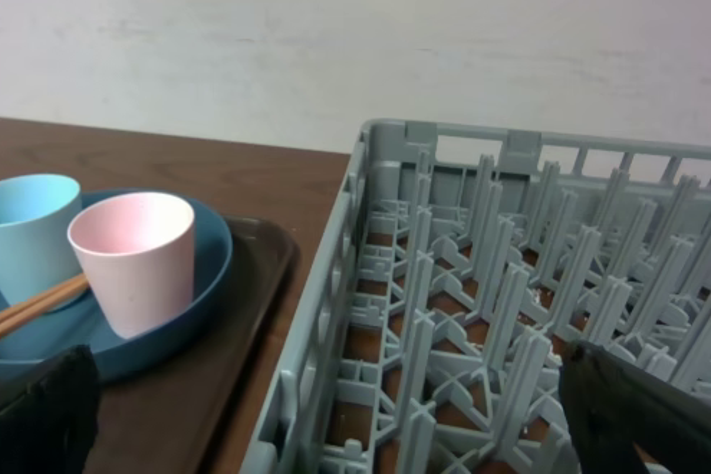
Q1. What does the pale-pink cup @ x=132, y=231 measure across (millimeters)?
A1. My estimate is 69 millimeters.

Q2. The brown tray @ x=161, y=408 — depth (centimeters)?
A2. That's 28.2 centimeters.

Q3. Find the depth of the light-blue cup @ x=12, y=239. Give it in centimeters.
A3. Somewhere near 28.9 centimeters.

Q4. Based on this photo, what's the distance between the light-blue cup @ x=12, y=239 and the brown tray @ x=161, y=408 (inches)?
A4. It comes to 5.5 inches.

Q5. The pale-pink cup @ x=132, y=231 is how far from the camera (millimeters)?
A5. Its depth is about 324 millimeters.

